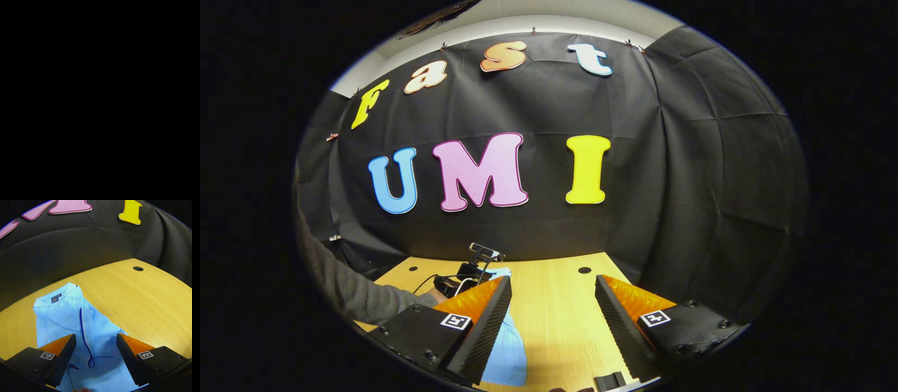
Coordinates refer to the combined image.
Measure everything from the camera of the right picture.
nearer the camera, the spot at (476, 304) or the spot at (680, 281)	the spot at (476, 304)
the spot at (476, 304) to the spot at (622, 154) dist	715 millimetres
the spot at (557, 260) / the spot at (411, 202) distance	690 millimetres
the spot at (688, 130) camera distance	508 millimetres
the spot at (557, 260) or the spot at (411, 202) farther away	the spot at (557, 260)
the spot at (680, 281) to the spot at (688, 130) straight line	774 millimetres
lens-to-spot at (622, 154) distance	643 millimetres
